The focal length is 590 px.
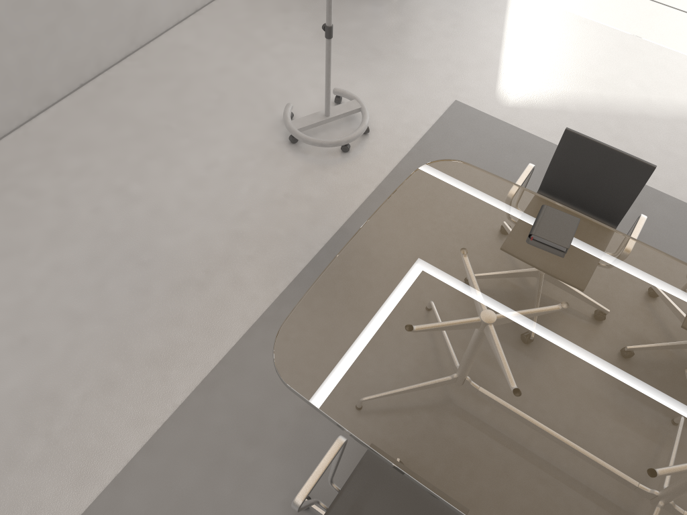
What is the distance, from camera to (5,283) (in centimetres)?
306

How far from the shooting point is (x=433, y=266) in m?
2.33

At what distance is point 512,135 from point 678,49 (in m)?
1.72

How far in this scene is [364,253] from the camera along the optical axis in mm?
2357

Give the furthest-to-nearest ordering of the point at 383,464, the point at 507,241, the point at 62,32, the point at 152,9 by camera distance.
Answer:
1. the point at 152,9
2. the point at 62,32
3. the point at 507,241
4. the point at 383,464

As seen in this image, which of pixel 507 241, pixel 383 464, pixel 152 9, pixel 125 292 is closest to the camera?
pixel 383 464

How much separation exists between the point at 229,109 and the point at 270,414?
2.11 m

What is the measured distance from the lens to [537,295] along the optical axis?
7.44ft

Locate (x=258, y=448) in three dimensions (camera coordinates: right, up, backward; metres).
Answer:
(-0.37, -0.84, -2.61)

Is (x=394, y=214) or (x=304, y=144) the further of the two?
(x=304, y=144)

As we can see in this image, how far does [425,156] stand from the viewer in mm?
3709

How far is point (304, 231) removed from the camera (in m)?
3.34

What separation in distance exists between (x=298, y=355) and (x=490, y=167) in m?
2.11

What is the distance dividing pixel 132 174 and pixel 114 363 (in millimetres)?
1241

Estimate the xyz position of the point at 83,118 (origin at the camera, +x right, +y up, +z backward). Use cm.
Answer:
(-167, 89, -381)

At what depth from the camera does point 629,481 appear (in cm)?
187

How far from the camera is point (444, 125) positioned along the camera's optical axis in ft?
12.7

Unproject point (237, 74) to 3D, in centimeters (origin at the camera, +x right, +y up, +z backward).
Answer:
(-73, 127, -413)

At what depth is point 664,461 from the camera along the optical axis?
1.91 metres

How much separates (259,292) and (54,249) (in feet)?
3.76

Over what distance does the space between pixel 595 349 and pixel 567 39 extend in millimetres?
3182

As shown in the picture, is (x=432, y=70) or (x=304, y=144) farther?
(x=432, y=70)

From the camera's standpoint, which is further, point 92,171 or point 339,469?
point 92,171
